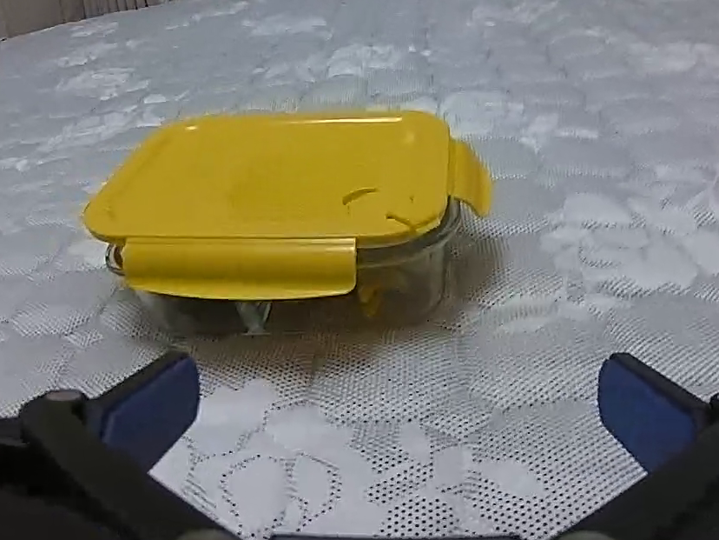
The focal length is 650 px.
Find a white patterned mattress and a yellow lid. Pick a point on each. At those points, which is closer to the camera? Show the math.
White patterned mattress: at (672, 144), depth: about 47.2 cm
Yellow lid: at (223, 207), depth: about 32.2 cm
Depths: 32.2 < 47.2
Closer: yellow lid
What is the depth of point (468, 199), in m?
0.33
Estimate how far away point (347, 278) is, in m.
0.28
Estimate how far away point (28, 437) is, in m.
0.07
